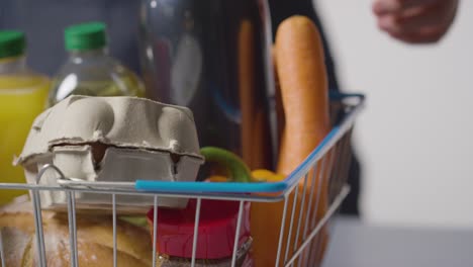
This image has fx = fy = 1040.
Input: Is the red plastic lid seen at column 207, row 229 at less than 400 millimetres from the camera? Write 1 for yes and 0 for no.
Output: 0
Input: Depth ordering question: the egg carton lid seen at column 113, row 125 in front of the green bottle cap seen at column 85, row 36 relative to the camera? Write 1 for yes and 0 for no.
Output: 1
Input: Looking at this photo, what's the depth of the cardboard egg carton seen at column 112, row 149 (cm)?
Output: 74.9 centimetres
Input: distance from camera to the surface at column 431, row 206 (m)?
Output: 1.140 metres
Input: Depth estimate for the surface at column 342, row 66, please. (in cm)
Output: 114.2 centimetres
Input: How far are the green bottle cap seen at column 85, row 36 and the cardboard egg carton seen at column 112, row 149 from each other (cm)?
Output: 20.0 centimetres
